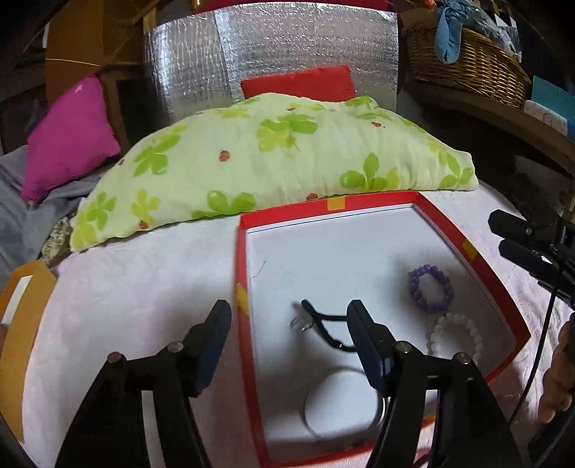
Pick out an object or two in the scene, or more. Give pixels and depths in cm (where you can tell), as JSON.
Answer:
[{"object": "green leaf-print pillow", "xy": [272, 158], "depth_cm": 30.1}, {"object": "magenta cushion", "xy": [68, 140]}, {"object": "orange box", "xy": [21, 324]}, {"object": "purple bead bracelet", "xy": [430, 288]}, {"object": "white bead bracelet", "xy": [454, 336]}, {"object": "silver ring", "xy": [302, 323]}]

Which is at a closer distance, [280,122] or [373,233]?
[373,233]

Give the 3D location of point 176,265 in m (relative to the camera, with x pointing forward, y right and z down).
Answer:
(0.259, -0.143, 0.023)

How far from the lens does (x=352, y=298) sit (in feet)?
0.651

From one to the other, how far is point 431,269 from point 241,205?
0.865 ft

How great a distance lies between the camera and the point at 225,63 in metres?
0.596

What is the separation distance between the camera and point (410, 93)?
2.182 ft

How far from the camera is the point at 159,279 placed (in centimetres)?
24.0

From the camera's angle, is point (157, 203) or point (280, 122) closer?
point (157, 203)

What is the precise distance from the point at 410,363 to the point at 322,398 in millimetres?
101

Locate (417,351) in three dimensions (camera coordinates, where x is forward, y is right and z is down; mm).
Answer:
(69, 52, 41)

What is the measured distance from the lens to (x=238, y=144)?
30.2 centimetres

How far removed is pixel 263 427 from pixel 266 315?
3.97 inches

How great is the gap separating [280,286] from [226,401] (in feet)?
0.402

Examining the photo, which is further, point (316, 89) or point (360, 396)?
point (316, 89)

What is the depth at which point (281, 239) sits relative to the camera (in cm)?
26.6

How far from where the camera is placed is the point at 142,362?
0.066m

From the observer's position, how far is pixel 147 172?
292 millimetres
